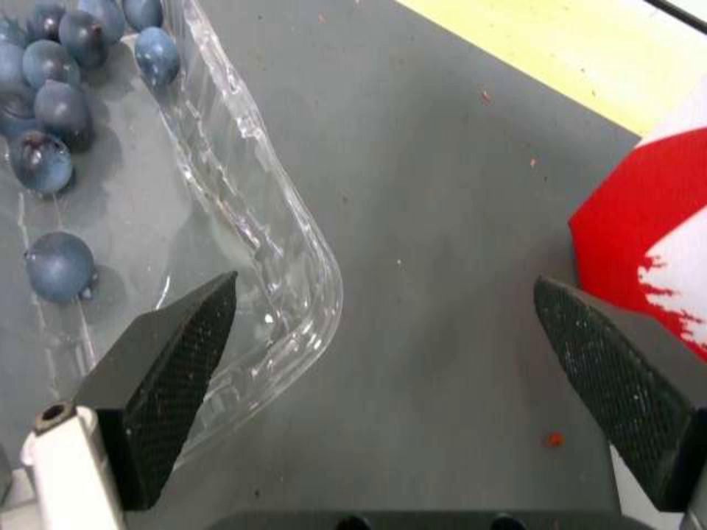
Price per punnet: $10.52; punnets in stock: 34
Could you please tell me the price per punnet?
The price per punnet is $10.52.
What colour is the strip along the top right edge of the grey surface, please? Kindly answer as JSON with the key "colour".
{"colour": "yellow"}
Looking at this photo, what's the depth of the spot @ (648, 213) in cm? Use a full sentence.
Looking through the camera, the spot @ (648, 213) is about 15.3 cm away.
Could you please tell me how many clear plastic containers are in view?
One container
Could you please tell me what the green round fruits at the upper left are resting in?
They're dark blue, in a clear plastic container.
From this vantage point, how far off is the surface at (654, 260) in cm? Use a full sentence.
The surface at (654, 260) sits 14.2 cm from the camera.
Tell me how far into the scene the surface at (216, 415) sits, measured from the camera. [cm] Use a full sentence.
The range from the camera to the surface at (216, 415) is 13.0 cm.
